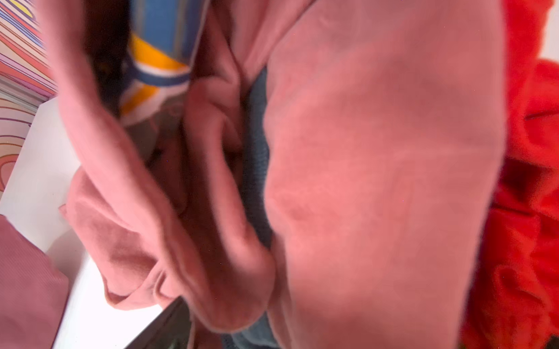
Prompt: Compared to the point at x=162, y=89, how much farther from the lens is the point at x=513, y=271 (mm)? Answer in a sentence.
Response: With the point at x=162, y=89 set to zero depth, the point at x=513, y=271 sits at 21mm.

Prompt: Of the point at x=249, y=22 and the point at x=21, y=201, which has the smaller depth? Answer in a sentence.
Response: Between the point at x=249, y=22 and the point at x=21, y=201, the lens is nearest to the point at x=249, y=22.

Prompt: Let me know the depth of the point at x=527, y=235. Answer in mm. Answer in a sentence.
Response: The distance between the lens and the point at x=527, y=235 is 91mm.

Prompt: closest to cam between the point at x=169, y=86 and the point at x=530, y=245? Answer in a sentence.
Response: Weighing the point at x=169, y=86 against the point at x=530, y=245 for camera distance, the nearer is the point at x=169, y=86.

